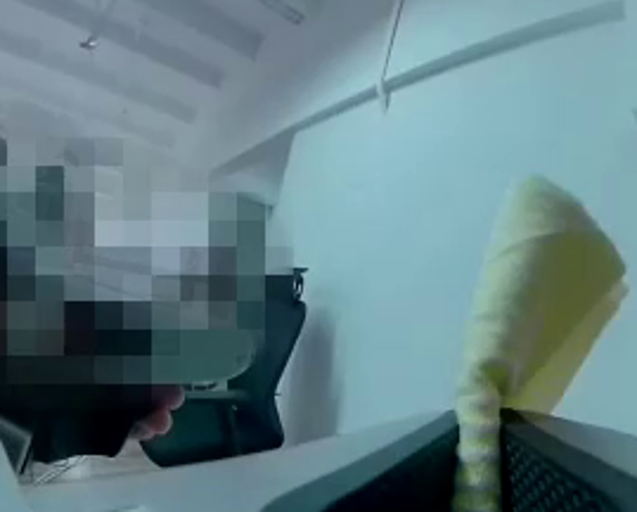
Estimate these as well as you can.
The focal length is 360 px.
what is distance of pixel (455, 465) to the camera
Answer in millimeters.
around 88 mm
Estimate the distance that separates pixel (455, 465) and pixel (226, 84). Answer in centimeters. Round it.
around 524 cm
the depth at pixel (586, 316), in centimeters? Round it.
around 10 cm
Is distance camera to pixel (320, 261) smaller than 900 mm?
no
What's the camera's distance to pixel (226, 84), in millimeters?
around 4646 mm
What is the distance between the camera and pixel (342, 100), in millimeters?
around 2116 mm
